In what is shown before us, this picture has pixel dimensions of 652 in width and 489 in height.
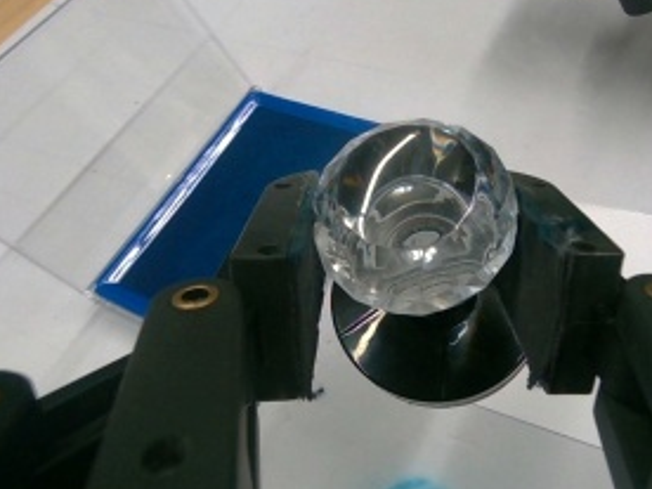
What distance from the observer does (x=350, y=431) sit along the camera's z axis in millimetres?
195

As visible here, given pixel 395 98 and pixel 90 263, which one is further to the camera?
pixel 395 98

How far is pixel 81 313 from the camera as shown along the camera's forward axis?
0.252 m

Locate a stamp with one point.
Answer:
(416, 218)

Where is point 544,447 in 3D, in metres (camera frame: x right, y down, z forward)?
(0.079, 0.073, 0.176)

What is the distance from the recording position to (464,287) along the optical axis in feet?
0.303

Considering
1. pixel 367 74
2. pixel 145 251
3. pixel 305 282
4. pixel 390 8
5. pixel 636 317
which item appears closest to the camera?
pixel 636 317

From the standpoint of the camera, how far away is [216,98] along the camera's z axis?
1.029 ft

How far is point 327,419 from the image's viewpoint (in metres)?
0.200

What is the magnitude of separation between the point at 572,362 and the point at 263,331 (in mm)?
51

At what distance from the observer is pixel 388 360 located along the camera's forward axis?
0.388 feet

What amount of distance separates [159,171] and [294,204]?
21.2 centimetres

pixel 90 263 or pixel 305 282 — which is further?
pixel 90 263

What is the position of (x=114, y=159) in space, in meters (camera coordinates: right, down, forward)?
(-0.118, -0.048, 0.302)

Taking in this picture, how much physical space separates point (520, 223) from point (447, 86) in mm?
206

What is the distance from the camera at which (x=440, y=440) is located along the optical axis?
0.186 metres

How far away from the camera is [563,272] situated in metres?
0.076

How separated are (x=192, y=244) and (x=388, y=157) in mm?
160
